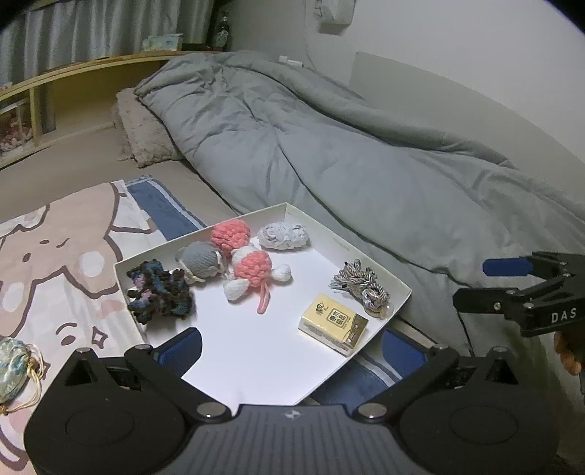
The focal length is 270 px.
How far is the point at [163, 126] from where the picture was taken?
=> 26.2 in
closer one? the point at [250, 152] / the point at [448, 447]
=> The point at [448, 447]
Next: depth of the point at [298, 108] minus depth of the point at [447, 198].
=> 9.9 in
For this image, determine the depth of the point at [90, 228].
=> 15.7 in
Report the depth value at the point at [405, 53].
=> 24.6 in
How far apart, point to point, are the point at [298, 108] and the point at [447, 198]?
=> 19.0 in
